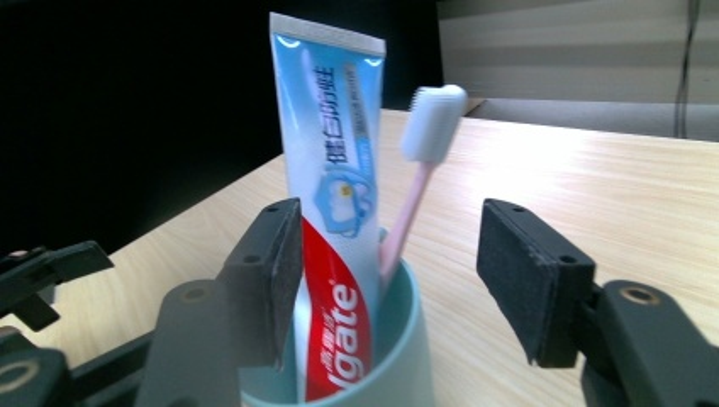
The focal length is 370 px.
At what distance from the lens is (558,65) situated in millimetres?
1312

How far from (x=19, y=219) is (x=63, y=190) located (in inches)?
4.23

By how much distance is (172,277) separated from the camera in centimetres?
38.5

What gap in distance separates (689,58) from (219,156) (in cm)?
140.2

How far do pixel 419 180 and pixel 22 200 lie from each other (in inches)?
42.12

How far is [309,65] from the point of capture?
14.8 centimetres

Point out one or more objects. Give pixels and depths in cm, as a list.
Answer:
- toothbrush (429, 128): 14.9 cm
- toothpaste (334, 170): 15.3 cm
- mug (407, 338): 13.0 cm

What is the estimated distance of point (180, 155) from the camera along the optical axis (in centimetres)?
104.2

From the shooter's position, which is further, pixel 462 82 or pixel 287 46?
pixel 462 82

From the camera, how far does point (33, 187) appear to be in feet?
2.824

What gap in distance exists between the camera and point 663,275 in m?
0.232

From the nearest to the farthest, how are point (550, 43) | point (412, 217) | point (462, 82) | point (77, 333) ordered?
point (412, 217), point (77, 333), point (550, 43), point (462, 82)

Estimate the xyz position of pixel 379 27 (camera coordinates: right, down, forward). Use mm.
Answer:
(70, -606, 1270)

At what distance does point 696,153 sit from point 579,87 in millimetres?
1163

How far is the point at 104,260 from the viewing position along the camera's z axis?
0.862 ft

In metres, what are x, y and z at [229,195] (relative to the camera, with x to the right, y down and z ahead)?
(-0.179, -0.010, 0.511)

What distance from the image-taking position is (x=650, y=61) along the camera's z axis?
112.2cm

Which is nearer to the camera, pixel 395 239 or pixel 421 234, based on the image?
pixel 395 239
